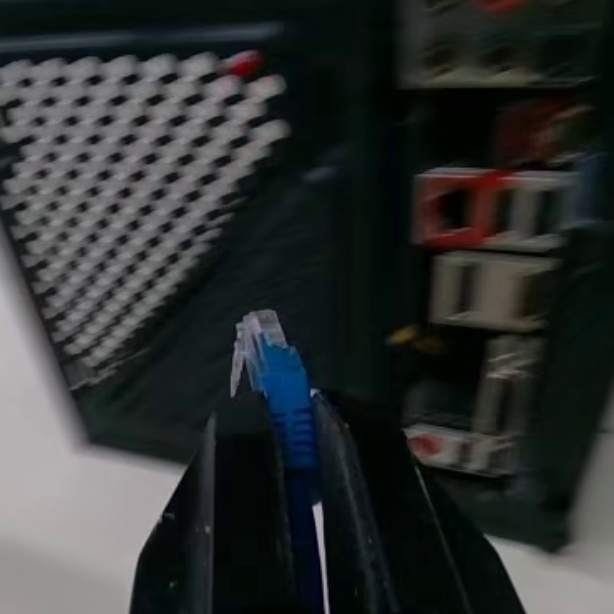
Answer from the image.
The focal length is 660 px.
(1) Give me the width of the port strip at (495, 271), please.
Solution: 2.8 cm.
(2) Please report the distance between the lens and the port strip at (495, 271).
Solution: 16.4 cm.
